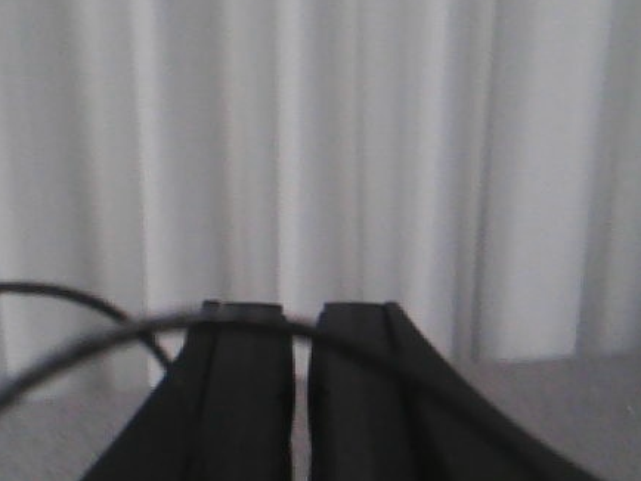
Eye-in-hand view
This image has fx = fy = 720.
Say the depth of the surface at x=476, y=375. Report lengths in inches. 29.1 in.
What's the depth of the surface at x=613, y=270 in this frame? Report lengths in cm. 75.8 cm.
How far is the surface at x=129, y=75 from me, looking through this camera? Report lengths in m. 0.631 m.
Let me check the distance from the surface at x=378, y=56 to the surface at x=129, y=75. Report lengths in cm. 22.4 cm.
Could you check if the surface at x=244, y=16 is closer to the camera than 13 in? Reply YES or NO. NO.
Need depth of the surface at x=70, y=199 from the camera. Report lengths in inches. 26.4 in.
